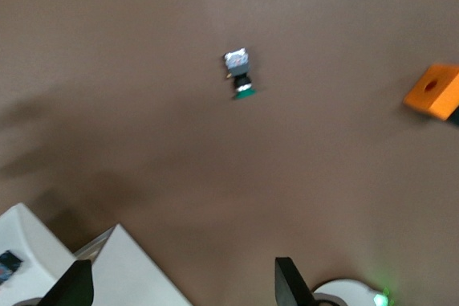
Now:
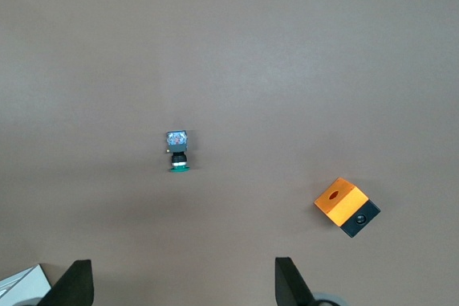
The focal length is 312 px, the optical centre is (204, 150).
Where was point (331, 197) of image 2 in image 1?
[427, 89]
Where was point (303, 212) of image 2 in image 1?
[393, 113]
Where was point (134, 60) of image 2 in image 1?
out of view
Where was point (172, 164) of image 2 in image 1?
[236, 89]
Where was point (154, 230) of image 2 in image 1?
[228, 166]
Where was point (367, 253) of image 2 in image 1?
out of view
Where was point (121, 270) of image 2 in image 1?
[202, 212]
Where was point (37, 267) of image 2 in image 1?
[118, 225]
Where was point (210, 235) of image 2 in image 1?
[290, 159]
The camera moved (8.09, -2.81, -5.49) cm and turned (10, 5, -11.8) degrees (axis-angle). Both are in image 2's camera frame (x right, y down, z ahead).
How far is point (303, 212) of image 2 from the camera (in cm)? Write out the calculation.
Match in image 1: (393, 113)
Lens distortion: small
Corrected for the turn = (393, 113) rotated by (-10, -5, 11.8) degrees = (356, 203)
Shift in x = 356 - 303 = 53 px
Pixels from centre = 356 - 204 = 152 px
Depth = (focal length × move right - pixels from centre × move ahead) / shift = (312 × 8.09 - 152 × (-5.49)) / 53 = (2524.08 - (-834.48)) / 53 = 3358.56 / 53 = 63.4 cm
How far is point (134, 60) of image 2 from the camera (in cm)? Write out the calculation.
Match in image 1: out of view, so can't triangulate
Estimated depth ≈ 59.6 cm
